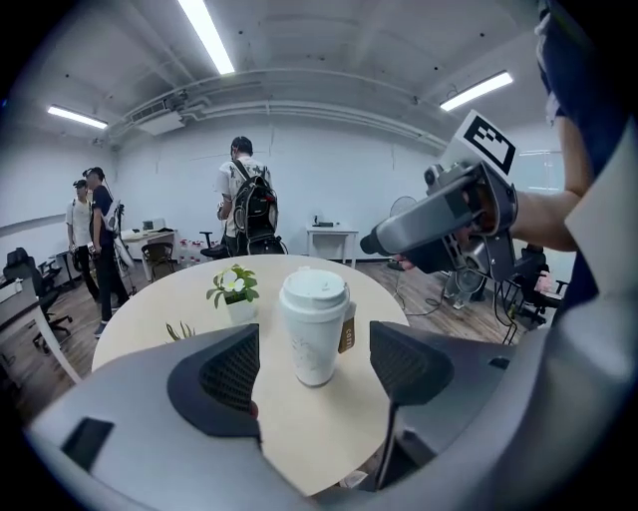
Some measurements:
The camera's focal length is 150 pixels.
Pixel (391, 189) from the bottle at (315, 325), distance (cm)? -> 339.2
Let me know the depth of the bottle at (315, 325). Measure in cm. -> 15.0
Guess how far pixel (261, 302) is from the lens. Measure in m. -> 0.438
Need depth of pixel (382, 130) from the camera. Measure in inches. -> 99.7
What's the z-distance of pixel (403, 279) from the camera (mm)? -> 2430
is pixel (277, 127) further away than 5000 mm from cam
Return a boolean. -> False
